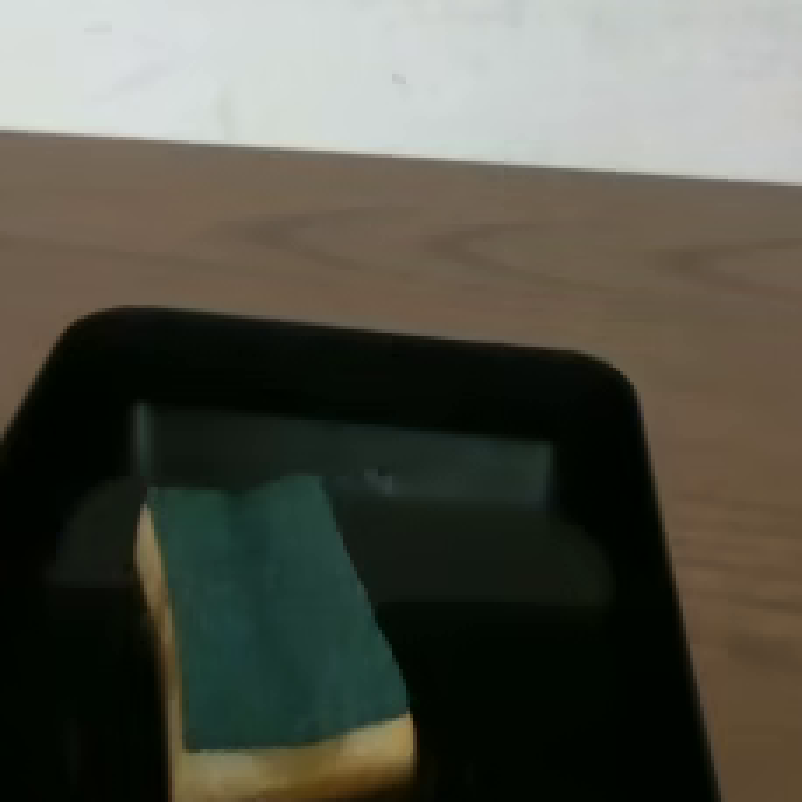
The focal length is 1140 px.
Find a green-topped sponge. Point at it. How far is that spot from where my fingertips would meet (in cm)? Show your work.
Where the fingertips would meet: at (392, 727), depth: about 9.5 cm
Green-topped sponge: at (278, 674), depth: about 26.7 cm
Forward = object depth - fingertip depth = 26.7 - 9.5 = 17.2 cm
Right of the fingertips: about -2.9 cm
Down from the fingertips: about 4.8 cm
Distance = sqrt(forward^2 + right^2 + down^2) = sqrt(17.2^2 + (-2.9)^2 + 4.8^2) = 18.1 cm
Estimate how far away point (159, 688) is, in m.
0.29
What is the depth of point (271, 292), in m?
0.48
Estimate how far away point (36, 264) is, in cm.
48.3
